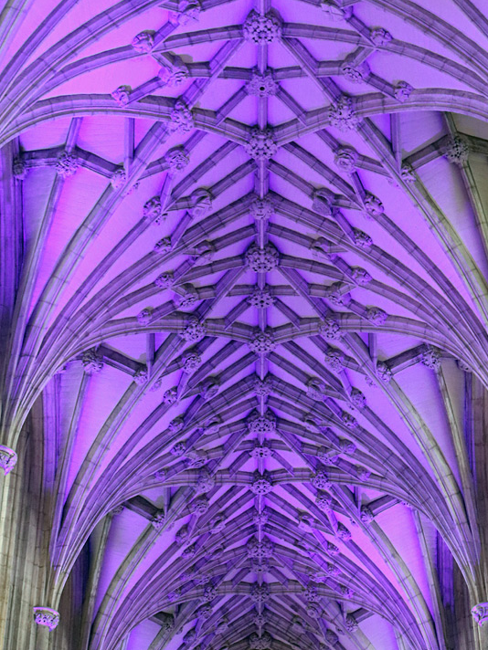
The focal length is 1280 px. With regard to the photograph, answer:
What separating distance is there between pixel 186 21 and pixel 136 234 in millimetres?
4990

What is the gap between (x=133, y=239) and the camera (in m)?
25.3

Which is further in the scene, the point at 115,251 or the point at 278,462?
the point at 278,462

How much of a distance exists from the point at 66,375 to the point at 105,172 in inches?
249

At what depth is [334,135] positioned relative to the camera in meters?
24.1

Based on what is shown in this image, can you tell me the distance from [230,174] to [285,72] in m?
2.90

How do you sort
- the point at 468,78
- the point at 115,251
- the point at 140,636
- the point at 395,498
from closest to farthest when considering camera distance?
the point at 468,78, the point at 115,251, the point at 395,498, the point at 140,636

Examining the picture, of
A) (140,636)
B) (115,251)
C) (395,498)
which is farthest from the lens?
(140,636)

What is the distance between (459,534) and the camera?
27.8 meters

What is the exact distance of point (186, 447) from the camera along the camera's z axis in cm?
3144

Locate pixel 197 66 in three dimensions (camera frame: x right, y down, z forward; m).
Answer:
(-0.82, -4.63, 22.81)

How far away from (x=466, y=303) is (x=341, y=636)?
736 inches

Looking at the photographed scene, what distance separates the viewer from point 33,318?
2393 cm

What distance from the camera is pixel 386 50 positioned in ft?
71.5

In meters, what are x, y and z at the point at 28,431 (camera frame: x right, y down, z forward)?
(-4.70, 2.32, 28.07)

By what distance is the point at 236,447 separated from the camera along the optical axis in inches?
1286

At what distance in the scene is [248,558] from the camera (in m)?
37.6

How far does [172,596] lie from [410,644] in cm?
726

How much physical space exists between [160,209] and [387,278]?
4.92 meters

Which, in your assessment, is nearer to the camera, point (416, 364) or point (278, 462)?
point (416, 364)

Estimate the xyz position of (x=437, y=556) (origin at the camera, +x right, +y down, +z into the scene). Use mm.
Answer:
(4997, 5988, 33117)

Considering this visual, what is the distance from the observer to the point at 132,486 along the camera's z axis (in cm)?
3044

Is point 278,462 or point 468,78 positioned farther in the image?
point 278,462
